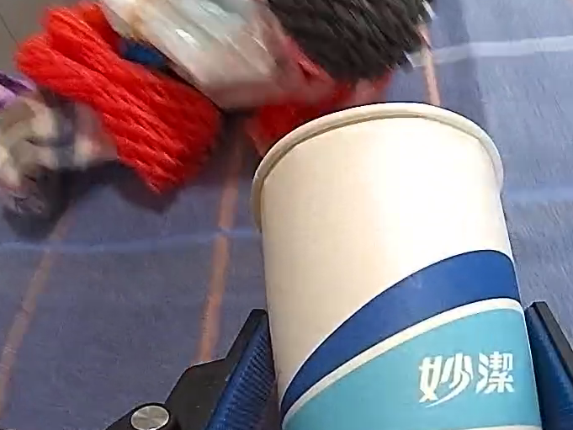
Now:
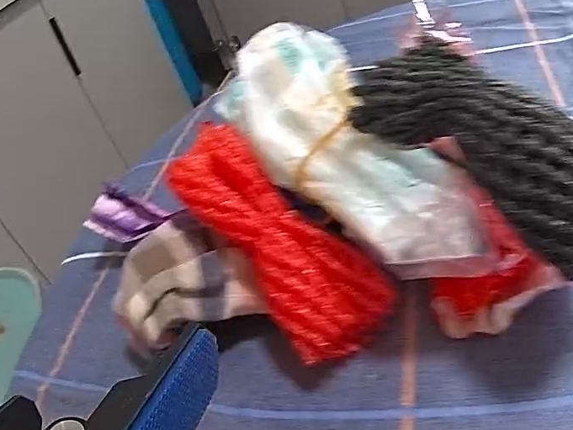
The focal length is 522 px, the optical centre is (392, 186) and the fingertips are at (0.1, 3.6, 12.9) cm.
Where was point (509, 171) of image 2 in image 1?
out of view
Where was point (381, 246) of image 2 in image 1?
[197, 75]
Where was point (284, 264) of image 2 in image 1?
[115, 108]
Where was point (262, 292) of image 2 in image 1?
[109, 139]
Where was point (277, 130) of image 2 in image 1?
out of view
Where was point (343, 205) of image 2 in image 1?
[167, 42]
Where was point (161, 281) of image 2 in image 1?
[18, 132]
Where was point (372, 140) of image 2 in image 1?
out of view
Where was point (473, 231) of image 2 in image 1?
[270, 53]
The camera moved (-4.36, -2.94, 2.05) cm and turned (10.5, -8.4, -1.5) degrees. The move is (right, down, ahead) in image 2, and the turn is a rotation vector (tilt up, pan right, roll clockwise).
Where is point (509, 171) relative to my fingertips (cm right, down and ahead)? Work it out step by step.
Match in image 1: out of view, so can't triangulate
Depth by eye ≈ 15.4 cm
Right of the camera = (x - centre x) × depth / focal length = (509 - 392) × 15.4 / 522 = 3.5 cm
Down from the camera = (y - centre y) × depth / focal length = (171 - 186) × 15.4 / 522 = -0.4 cm
From the fingertips = (right, down, depth) - fingertips = (3.5, -0.4, 15.4) - (0.1, 3.6, 12.9) = (3.4, -4.0, 2.5) cm
Would closing now pinch that exact spot? no
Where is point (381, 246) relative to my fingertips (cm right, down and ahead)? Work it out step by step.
Match in image 1: (197, 75)
Lens distortion: too large to triangulate
Depth by eye ≈ 17.6 cm
Right of the camera = (x - centre x) × depth / focal length = (381 - 392) × 17.6 / 522 = -0.4 cm
Down from the camera = (y - centre y) × depth / focal length = (246 - 186) × 17.6 / 522 = 2.0 cm
From the fingertips = (right, down, depth) - fingertips = (-0.4, 2.0, 17.6) - (0.1, 3.6, 12.9) = (-0.5, -1.6, 4.7) cm
Would closing now pinch that exact spot? no
